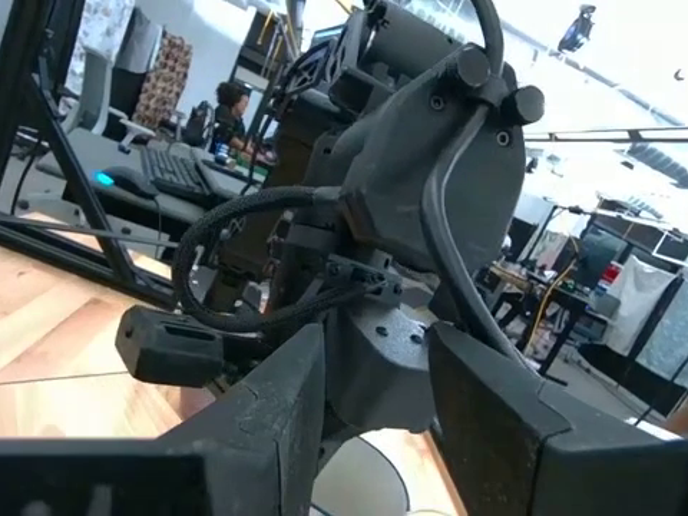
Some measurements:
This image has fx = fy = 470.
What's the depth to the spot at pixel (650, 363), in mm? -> Somewhere near 4685 mm.
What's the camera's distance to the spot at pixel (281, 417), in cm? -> The depth is 6.3 cm.
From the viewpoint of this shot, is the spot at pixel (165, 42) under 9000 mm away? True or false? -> True
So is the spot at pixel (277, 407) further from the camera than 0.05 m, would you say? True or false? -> True
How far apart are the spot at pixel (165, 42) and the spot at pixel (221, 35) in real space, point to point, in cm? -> About 104.9 cm apart.
